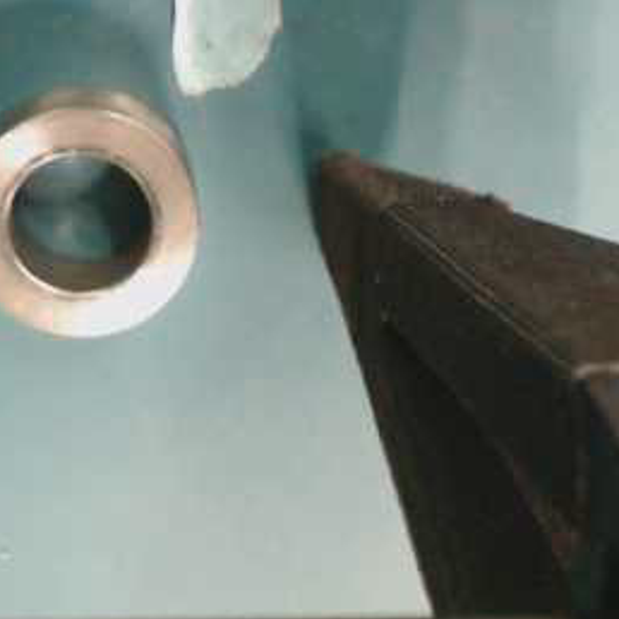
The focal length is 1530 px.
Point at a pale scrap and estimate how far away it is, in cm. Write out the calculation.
Pixel: (221, 5)
Opposite edges: (172, 11), (280, 9)
Span in pixels = sqrt((280 - 172)**2 + (11 - 9)**2) = 108 px
Real span ~ 1.2 cm
Distance from the camera = focal length * real span / span in pixels = 1530 * 1.2 / 108 = 17.0 cm
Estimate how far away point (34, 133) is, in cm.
15.8
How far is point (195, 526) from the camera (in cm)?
18.0
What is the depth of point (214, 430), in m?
0.18
